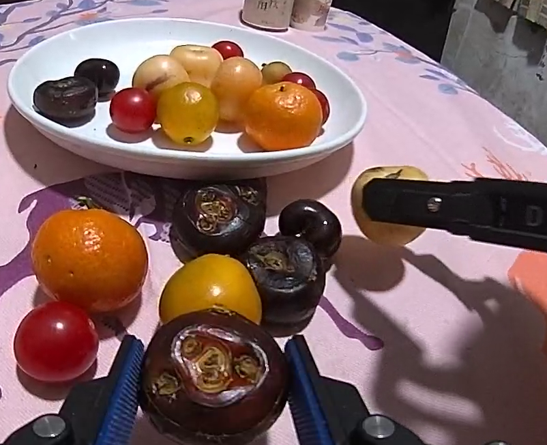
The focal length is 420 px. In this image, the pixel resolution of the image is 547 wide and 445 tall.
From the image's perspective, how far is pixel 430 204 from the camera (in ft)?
0.510

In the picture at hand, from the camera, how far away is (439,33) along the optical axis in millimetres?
1586

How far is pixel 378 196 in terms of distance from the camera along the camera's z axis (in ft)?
0.582

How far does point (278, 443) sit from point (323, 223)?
0.101m

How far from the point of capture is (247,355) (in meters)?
0.107

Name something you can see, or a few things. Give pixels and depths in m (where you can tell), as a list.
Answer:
- pale fruit [391,229]
- dark chestnut [215,385]: 0.099 m
- white plate [55,136]: 0.200 m
- dark cherry [311,225]: 0.196 m
- yellow tomato [210,288]: 0.140 m
- red tomato [56,342]: 0.121 m

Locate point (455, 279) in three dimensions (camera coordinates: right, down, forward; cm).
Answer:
(10.5, 3.1, 22.3)

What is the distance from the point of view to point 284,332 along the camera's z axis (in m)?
0.173

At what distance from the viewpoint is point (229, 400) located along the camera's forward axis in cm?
9.7

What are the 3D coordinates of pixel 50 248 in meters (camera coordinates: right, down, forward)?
(-0.079, 0.009, 0.134)

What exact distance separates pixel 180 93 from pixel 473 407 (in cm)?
22.2

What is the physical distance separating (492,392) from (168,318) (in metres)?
0.153

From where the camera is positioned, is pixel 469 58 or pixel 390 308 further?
pixel 469 58

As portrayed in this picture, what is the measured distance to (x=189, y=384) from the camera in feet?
0.322

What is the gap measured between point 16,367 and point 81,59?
10.58 inches

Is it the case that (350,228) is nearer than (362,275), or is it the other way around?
(362,275)

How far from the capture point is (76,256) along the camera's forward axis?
0.440 ft

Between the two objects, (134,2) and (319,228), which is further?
(134,2)
